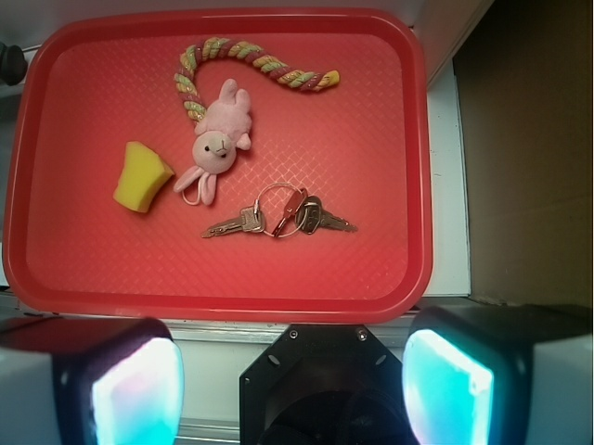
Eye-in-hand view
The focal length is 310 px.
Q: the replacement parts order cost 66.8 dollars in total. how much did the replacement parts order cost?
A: 66.8 dollars
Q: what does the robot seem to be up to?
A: it looks like the gripper is over the tray, maybe about to pick up one of the items, though it isn't holding anything yet.
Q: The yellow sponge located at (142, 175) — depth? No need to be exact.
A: 312 mm.
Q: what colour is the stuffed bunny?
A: the stuffed bunny is pink.
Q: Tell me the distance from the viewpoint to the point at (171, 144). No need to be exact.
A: 332 mm.
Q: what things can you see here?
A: i can see a tray holding a bunny toy with a twisted rope, a piece of sponge and some keys on a ring.
